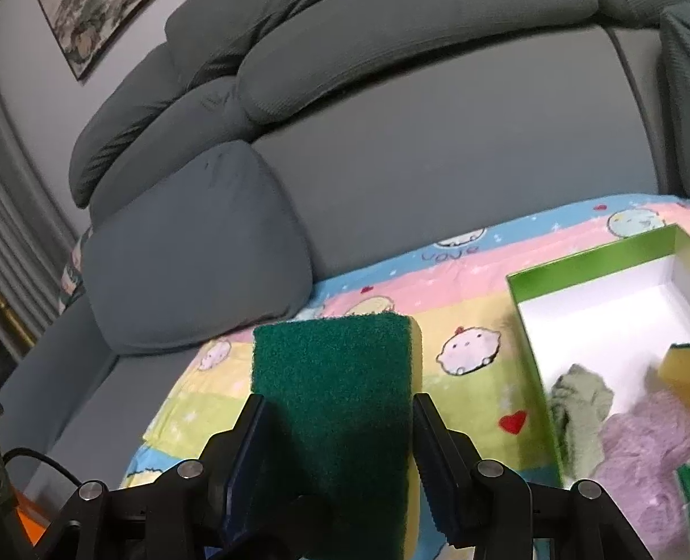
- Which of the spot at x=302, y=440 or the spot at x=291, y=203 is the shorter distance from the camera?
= spot at x=302, y=440
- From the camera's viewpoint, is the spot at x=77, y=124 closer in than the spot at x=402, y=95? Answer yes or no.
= No.
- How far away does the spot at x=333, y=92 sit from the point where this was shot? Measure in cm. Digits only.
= 59.4
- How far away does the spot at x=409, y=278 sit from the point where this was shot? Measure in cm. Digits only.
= 55.3
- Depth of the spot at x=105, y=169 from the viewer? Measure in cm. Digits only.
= 80.4
